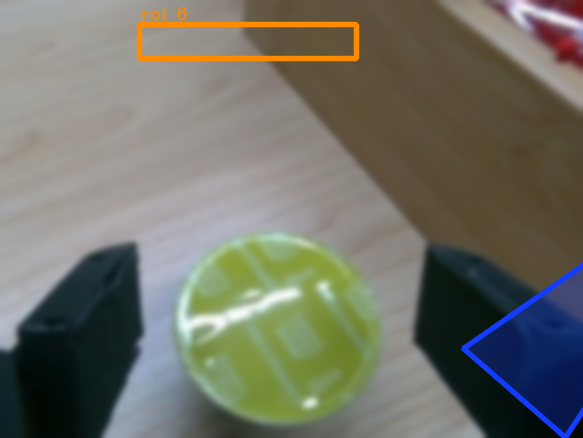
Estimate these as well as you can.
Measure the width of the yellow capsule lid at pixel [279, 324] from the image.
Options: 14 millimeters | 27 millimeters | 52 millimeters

52 millimeters

